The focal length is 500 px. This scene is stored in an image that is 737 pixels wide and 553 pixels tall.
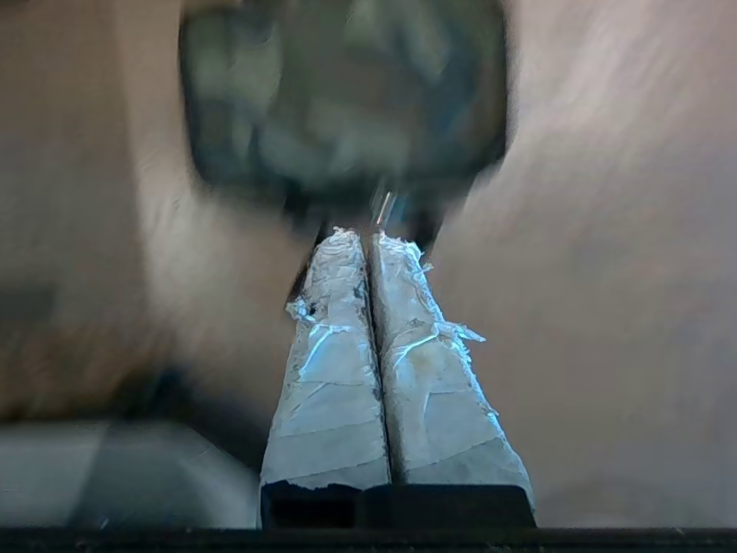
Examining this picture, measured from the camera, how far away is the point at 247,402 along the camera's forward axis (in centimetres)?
69.6

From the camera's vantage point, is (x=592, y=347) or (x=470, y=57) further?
(x=592, y=347)

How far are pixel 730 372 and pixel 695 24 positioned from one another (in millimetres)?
425

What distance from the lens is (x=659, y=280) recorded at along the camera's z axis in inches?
25.59

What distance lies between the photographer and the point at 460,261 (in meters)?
0.658

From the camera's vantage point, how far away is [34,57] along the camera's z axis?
0.653m

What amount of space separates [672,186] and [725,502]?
0.420 meters

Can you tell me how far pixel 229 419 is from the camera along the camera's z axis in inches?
27.56

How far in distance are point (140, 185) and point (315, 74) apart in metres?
0.339

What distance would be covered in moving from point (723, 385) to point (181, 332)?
71.9cm

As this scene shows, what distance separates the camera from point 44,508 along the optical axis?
0.454 meters

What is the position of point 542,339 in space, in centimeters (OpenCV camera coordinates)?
(22.4, 8.3, 66.5)

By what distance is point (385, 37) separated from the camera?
1.533 feet

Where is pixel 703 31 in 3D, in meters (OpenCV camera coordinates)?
(0.389, -0.285, 0.613)

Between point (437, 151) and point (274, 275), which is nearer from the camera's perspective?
point (437, 151)

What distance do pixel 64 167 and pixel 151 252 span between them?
0.177 meters

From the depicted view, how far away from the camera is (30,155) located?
0.671 metres

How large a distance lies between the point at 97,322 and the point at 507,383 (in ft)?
1.924

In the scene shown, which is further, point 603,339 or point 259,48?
point 603,339

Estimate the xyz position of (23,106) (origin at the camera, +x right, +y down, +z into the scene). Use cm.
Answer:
(-49.5, -24.4, 66.3)

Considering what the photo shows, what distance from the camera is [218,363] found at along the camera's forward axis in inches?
27.23
